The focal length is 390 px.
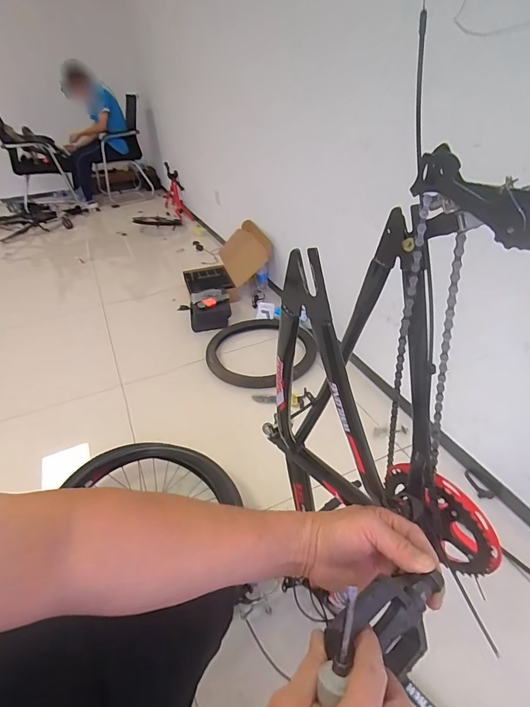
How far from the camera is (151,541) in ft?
1.002

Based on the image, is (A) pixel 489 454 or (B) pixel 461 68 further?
(A) pixel 489 454

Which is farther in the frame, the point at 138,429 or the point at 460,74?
the point at 138,429

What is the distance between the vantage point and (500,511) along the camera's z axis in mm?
1035

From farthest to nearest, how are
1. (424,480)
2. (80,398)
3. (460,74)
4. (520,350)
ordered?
(80,398) > (520,350) > (460,74) > (424,480)

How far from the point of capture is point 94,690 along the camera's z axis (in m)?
0.409

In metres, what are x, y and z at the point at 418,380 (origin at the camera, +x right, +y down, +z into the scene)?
(0.178, 0.032, 0.448)

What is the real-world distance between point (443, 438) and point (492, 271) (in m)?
0.543

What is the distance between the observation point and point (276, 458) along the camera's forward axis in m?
1.537

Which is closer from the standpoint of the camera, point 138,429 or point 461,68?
point 461,68

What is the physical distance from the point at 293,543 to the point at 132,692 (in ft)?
0.826

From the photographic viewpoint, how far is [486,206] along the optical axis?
313 millimetres

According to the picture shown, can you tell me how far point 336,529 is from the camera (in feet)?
1.221

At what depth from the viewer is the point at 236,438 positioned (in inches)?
61.51

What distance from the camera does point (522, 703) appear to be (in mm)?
741

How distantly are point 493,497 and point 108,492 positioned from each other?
1096 mm

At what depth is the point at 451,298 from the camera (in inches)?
15.45

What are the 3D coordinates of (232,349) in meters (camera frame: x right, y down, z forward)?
(-0.147, -0.019, 1.747)

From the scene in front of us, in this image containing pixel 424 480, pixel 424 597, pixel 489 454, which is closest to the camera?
pixel 424 597

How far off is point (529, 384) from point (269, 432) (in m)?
0.636

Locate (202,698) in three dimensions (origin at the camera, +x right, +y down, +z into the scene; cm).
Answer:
(-12.7, 69.8, 78.3)

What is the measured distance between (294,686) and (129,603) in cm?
13.8

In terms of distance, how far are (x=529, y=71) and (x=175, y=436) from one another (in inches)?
58.42
